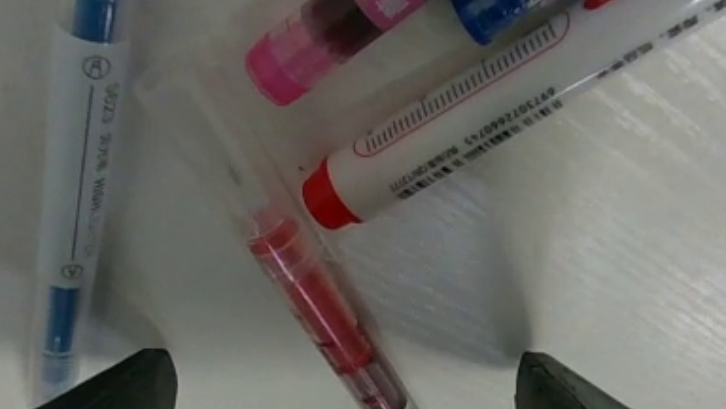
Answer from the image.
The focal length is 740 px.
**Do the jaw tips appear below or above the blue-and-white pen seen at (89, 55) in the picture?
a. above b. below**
b. below

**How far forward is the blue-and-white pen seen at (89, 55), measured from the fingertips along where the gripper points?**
0.6 cm

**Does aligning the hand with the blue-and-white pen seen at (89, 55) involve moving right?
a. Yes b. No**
b. No

